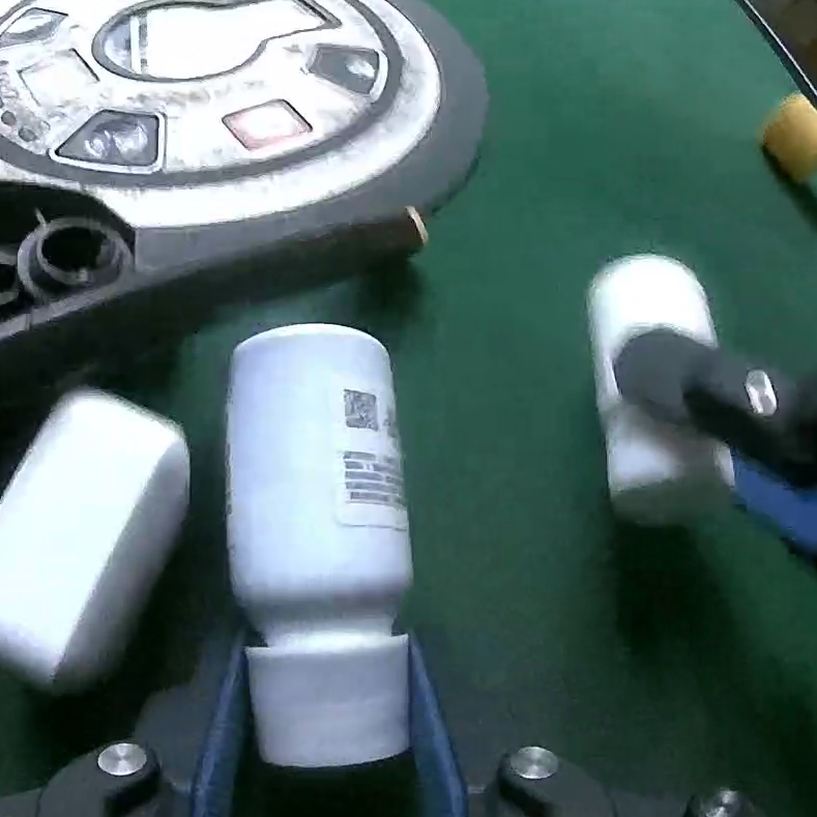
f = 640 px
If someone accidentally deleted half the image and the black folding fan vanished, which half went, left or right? Left
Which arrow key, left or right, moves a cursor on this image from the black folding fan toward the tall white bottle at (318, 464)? Right
